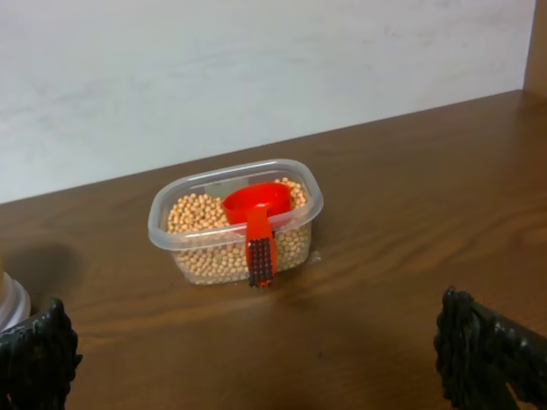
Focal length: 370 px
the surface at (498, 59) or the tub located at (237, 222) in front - the tub located at (237, 222)
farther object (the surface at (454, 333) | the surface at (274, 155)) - the surface at (274, 155)
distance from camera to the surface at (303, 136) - 0.634 metres
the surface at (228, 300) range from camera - 0.336 metres
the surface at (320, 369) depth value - 0.267 metres
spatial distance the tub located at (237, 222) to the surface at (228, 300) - 0.072 metres
